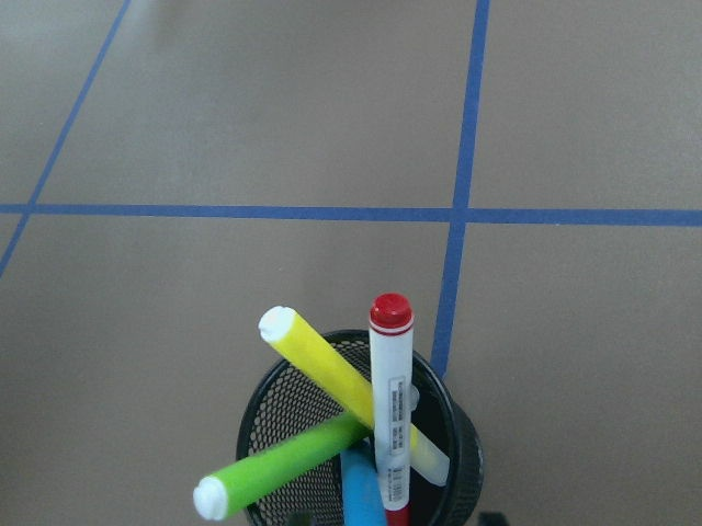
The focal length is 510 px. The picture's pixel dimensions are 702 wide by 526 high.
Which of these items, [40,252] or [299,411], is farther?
[40,252]

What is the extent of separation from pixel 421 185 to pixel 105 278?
25.9cm

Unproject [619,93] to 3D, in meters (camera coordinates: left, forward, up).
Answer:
(-0.167, 0.316, 0.105)

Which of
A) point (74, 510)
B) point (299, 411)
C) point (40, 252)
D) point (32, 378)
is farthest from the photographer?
point (40, 252)

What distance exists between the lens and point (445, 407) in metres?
0.184

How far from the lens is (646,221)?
0.279m

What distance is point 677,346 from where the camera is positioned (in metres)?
0.251

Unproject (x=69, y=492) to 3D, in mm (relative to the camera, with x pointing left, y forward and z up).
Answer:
(187, 335, -154)

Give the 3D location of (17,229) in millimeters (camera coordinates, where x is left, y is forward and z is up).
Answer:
(309, 467, 29)

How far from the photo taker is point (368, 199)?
13.70 inches

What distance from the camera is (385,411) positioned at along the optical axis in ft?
0.633

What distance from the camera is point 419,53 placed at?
0.386 metres

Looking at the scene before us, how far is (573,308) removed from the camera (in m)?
0.275

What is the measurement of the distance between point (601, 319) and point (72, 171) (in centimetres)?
45.7

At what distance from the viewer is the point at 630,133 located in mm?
303

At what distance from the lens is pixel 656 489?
0.232m

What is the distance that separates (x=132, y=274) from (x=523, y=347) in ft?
0.960

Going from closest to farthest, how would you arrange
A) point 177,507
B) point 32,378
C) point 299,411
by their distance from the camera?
point 299,411, point 177,507, point 32,378

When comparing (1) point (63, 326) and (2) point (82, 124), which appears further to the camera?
(2) point (82, 124)

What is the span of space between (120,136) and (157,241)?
0.448 ft

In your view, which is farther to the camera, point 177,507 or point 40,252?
point 40,252

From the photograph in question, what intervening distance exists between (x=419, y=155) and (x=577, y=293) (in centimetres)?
13.8

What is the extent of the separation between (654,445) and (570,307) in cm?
7.6
